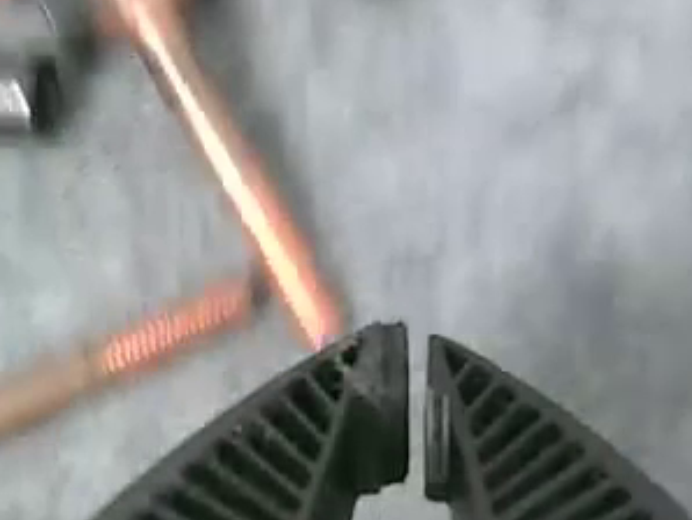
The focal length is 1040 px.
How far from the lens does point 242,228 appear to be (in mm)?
204

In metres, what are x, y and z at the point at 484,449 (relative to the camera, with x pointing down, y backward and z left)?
(0.020, -0.112, -0.015)

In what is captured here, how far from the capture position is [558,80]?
0.208 metres

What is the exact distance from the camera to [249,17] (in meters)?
0.214

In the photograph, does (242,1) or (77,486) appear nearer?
(77,486)

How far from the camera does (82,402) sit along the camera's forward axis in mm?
193

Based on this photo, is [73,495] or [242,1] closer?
[73,495]

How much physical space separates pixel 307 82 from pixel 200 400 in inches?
2.55

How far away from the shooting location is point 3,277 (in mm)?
204

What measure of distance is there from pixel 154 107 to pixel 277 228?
1.51 inches

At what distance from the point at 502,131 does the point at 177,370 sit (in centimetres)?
7.7

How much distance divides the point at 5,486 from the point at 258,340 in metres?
0.049

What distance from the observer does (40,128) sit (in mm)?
207

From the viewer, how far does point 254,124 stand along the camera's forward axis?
0.209 meters

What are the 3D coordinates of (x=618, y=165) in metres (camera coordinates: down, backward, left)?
(-0.019, -0.204, -0.054)

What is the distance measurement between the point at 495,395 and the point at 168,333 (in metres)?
0.087

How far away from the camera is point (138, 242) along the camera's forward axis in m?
0.204

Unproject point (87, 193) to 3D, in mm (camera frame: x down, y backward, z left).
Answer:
(-13, -207, 49)

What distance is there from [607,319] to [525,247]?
0.021m

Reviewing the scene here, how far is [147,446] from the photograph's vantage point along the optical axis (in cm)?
19.5
